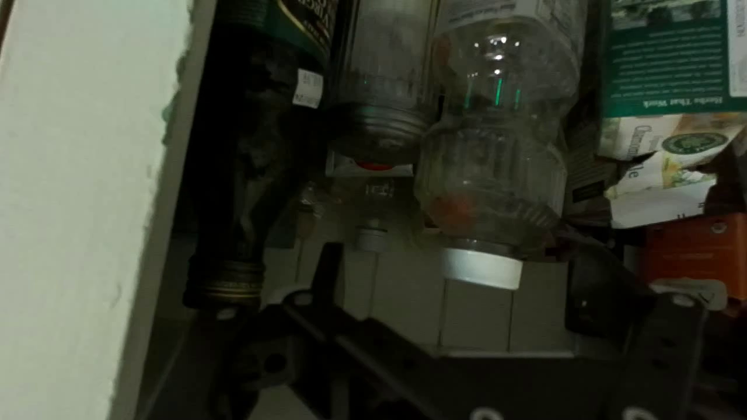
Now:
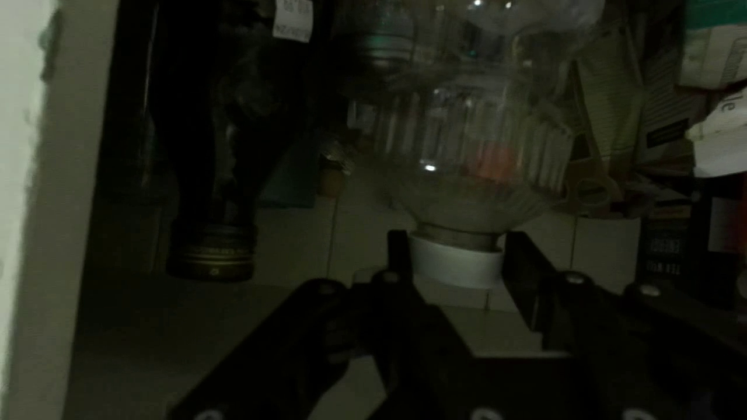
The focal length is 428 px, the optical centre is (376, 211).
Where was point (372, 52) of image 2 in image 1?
[365, 119]
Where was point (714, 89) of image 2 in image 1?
[622, 160]
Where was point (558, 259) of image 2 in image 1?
[500, 297]
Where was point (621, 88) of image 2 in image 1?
hidden
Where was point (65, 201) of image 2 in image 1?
[160, 238]
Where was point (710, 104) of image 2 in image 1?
[619, 171]
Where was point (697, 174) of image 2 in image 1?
[613, 225]
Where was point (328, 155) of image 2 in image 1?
[303, 200]
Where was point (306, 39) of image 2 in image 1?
[315, 106]
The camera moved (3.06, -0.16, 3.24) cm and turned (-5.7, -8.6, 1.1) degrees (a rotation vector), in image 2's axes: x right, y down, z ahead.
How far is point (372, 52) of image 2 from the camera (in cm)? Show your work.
In image 1: (365, 119)
Lens distortion: small
Without the rotation = (365, 119) rotated by (5.7, 8.6, -1.1) degrees = (428, 72)
Shift in x = 428 − 372 = 56 px
Pixels from centre = 428 − 376 = 52 px
Depth = (focal length × move right − pixels from centre × move ahead) / shift = (428 × 3.06 − 52 × 3.24) / 56 = (1309.68 − 168.48) / 56 = 1141.2 / 56 = 20.4 cm
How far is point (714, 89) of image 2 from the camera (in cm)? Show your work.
In image 1: (622, 160)
Lens distortion: small
Without the rotation = (622, 160) rotated by (5.7, 8.6, -1.1) degrees = (721, 102)
Shift in y = 102 − 89 = 13 px
Pixels from centre = 102 − 211 = -109 px
Depth = (focal length × move down − pixels from centre × move ahead) / shift = (428 × (-0.16) − (-109) × 3.24) / 13 = (-68.48 − (-353.16)) / 13 = 284.68 / 13 = 21.9 cm
